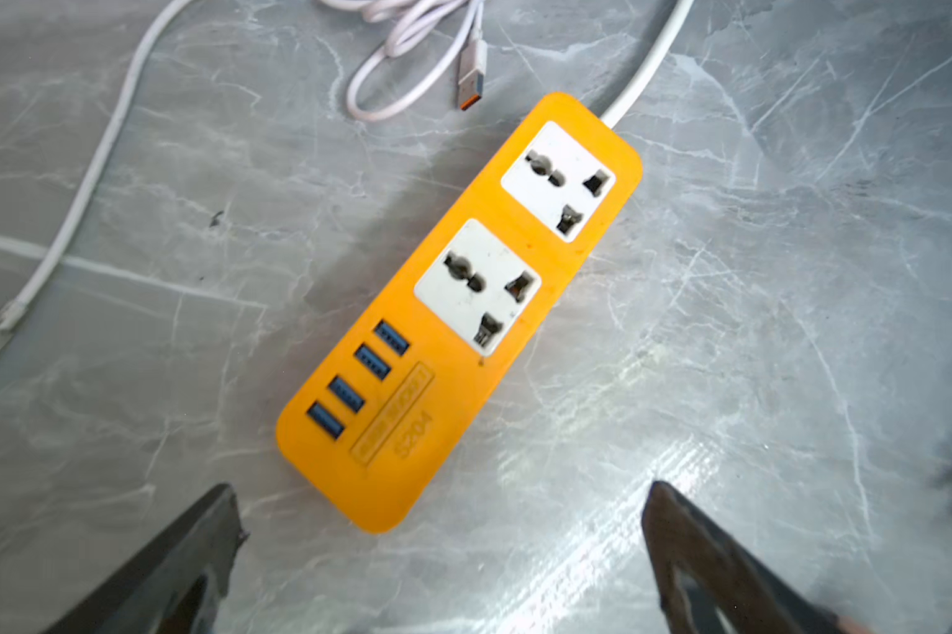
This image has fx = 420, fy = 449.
the power strip at 376,419 size along longest axis: 16.0 cm
the power strip at 376,419 est. width: 5.0 cm
